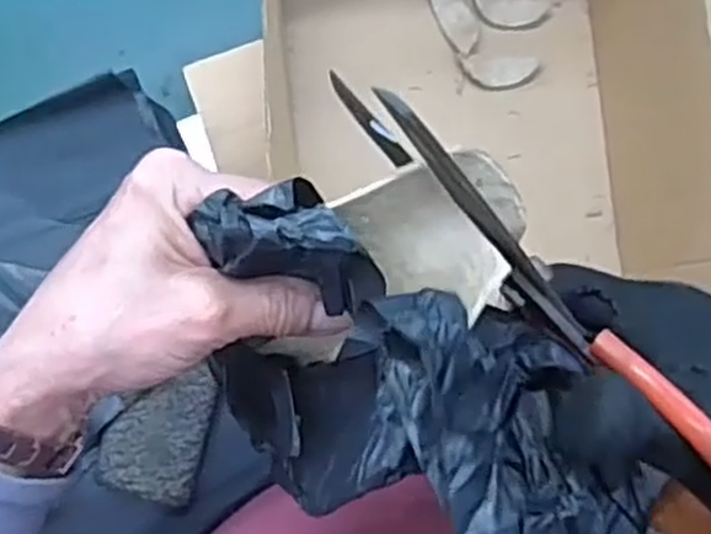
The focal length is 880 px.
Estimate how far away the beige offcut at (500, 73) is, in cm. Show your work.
Opposite edges: (458, 65), (541, 66)
Real size ≈ 5.1 cm
Size in the image = √((541 − 458)² + (66 − 65)²) = 83 px
Depth = focal length × real size / size in the image = 880 × 5.1 / 83 = 54.1 cm
